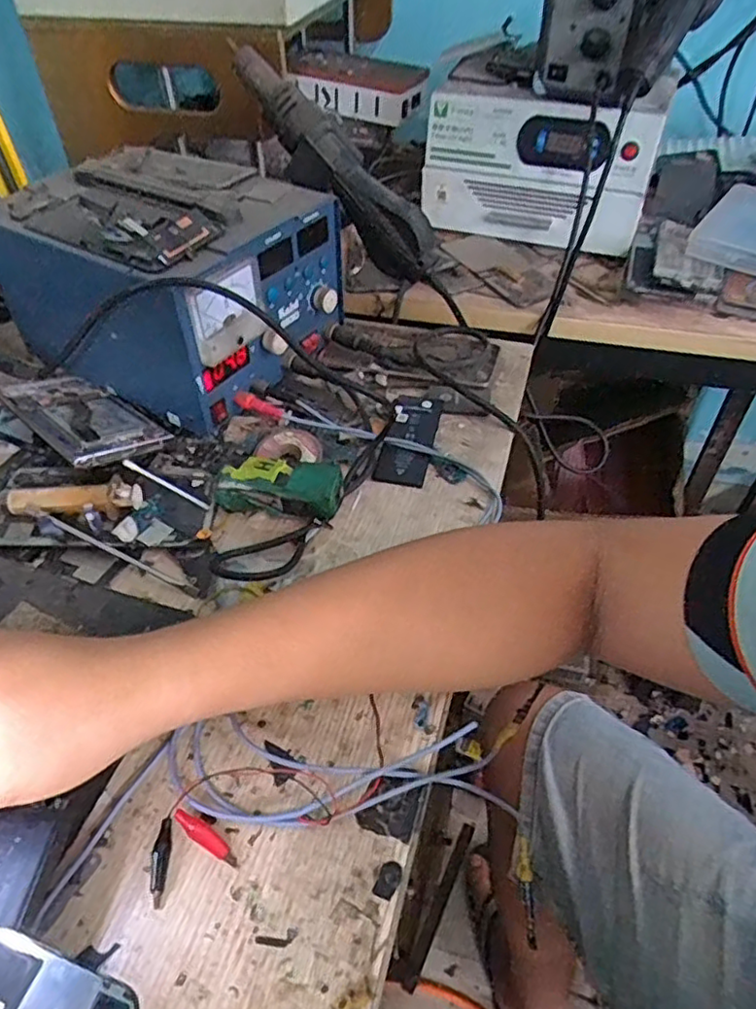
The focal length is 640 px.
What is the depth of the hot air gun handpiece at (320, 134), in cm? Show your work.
Edge pixels: (247, 45), (424, 274)
True size ≈ 24.5 cm
Size in the image = √((424 - 247)² + (274 - 45)²) = 289 px
Distance from the camera = focal length × true size / size in the image = 640 × 24.5 / 289 = 54.3 cm
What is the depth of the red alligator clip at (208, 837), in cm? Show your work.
Edge pixels: (173, 813), (236, 860)
True size ≈ 3.8 cm
Size in the image = √((236 - 173)² + (860 - 813)²) = 79 px
Distance from the camera = focal length × true size / size in the image = 640 × 3.8 / 79 = 30.8 cm
